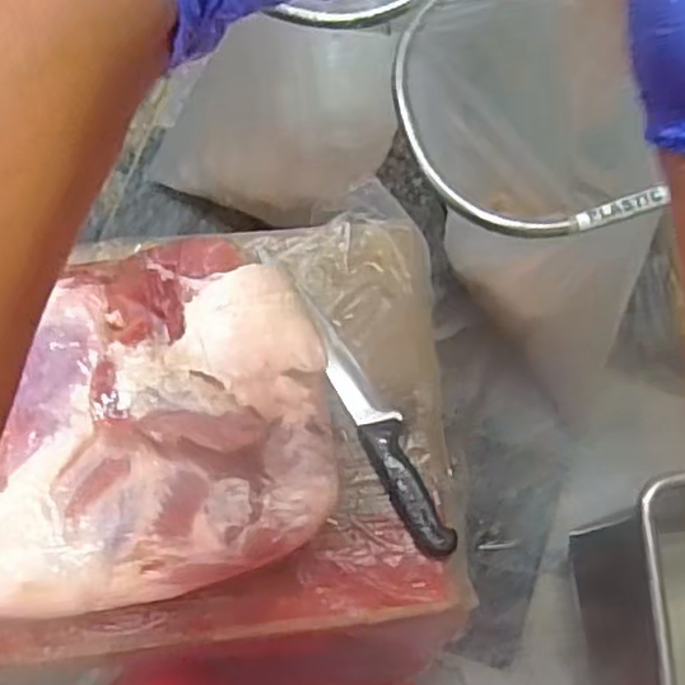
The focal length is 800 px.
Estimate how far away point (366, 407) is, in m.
0.735
